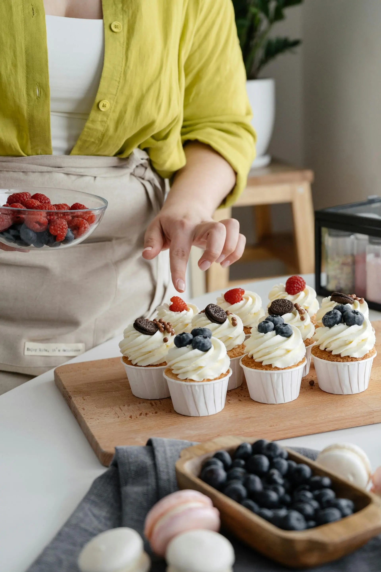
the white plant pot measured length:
17.0 centimeters
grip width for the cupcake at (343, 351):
6.1 centimeters
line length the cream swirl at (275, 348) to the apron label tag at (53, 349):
27.8 centimeters
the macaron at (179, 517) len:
5.1 centimeters
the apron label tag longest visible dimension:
6.7 centimeters
